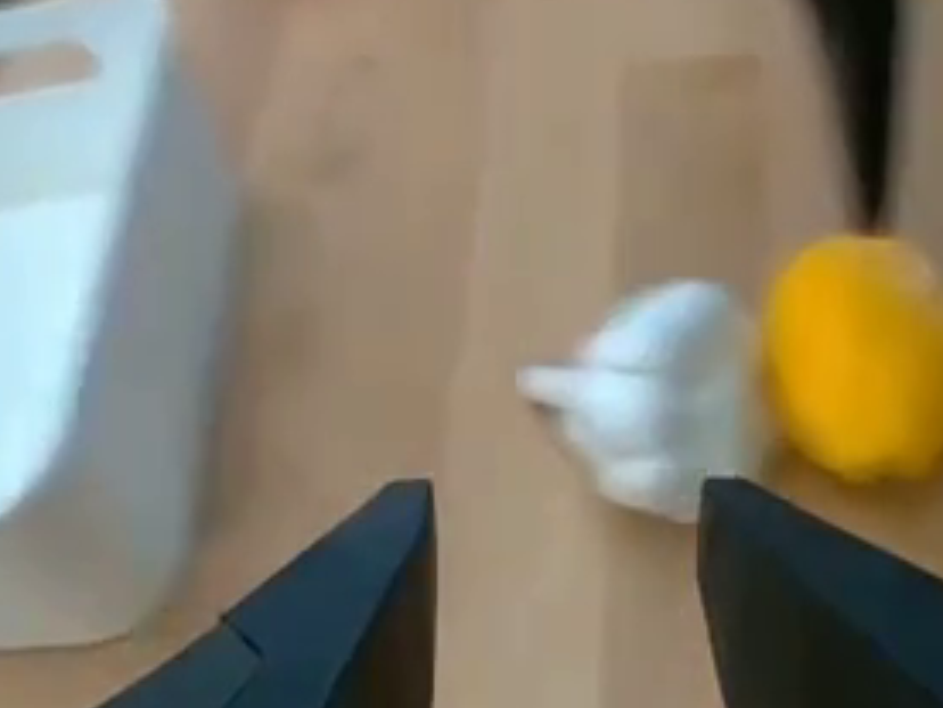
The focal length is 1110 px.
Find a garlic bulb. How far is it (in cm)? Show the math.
Pixel: (654, 395)
Endpoints: (588, 461), (753, 333)
Span in the image = sqrt((753 - 588)^2 + (461 - 333)^2) = 209 px
Actual span ≈ 5.2 cm
Distance from the camera = focal length * actual span / span in the image = 1110 * 5.2 / 209 = 27.6 cm
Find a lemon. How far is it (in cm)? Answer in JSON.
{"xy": [866, 343], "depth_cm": 26.5}
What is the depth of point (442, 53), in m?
0.428
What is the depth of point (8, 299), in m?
0.398
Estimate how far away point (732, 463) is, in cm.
27.3
